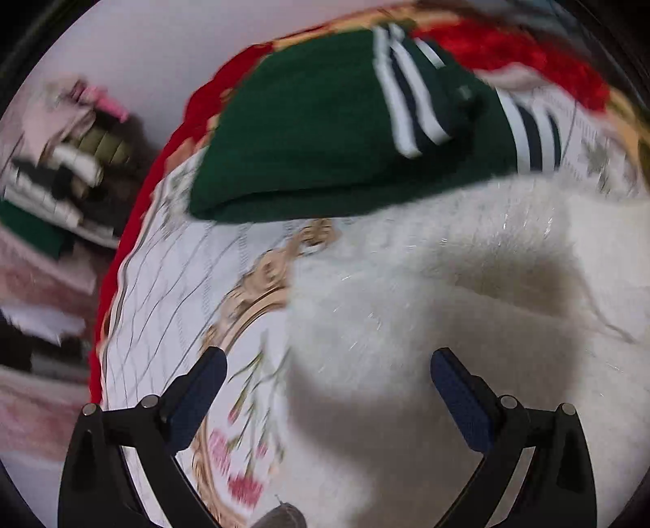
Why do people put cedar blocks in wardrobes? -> They use cedar to help keep moths away from their clothes.
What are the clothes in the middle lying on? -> They are lying on a patterned cloth with flowers, scrollwork and a red border.
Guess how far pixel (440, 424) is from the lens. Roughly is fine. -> Maybe 122 mm.
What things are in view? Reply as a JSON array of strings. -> ["green garment with white stripes", "fuzzy white garment", "floral patterned cloth with red border", "pile of folded clothes", "black gripper jaws"]
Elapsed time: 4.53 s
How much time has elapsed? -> The elapsed time is 4.53 s.
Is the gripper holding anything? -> No, its jaws are open with nothing held between them.
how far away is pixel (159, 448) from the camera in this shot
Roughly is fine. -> 40 mm from the camera.
